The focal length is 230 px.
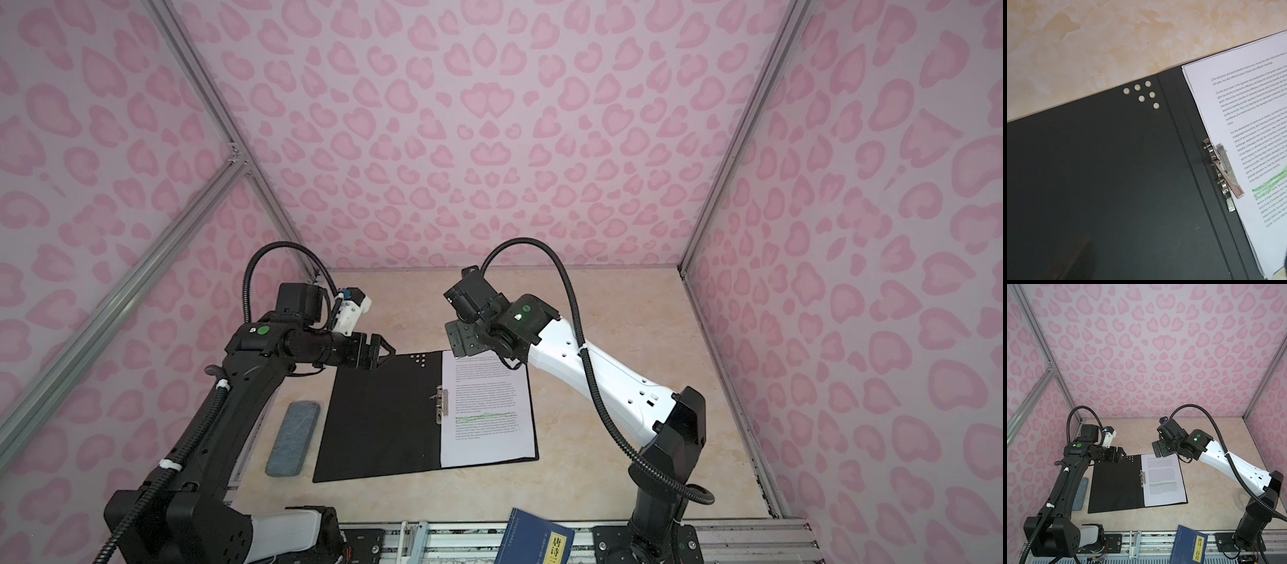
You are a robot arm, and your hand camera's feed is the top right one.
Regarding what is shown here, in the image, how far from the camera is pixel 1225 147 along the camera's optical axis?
1.004 ft

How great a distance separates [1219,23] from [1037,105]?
0.879 feet

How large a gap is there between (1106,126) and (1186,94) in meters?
0.112

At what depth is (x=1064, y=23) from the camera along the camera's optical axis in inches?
11.77

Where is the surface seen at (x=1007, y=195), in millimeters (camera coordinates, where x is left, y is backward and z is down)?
(147, -284, 55)

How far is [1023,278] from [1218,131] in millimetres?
273

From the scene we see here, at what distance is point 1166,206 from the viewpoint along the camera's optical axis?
0.980ft

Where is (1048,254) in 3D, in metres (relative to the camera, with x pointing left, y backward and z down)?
(0.104, -0.285, 0.116)

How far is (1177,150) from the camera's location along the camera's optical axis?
0.304 metres

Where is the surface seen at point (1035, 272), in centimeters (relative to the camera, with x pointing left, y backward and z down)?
(11.6, -28.4, 13.2)

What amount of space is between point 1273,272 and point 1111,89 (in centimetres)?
32.6

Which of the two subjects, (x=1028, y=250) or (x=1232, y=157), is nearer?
(x=1028, y=250)

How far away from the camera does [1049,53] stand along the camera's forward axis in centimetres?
29.6

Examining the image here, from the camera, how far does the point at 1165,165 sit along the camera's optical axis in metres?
0.301

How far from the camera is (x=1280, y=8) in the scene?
32.9cm

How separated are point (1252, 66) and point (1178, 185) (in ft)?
0.663

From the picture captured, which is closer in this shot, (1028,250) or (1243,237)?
(1028,250)

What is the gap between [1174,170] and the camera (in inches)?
11.90

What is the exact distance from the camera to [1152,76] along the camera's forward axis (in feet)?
1.000

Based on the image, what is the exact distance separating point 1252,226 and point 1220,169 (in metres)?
0.091
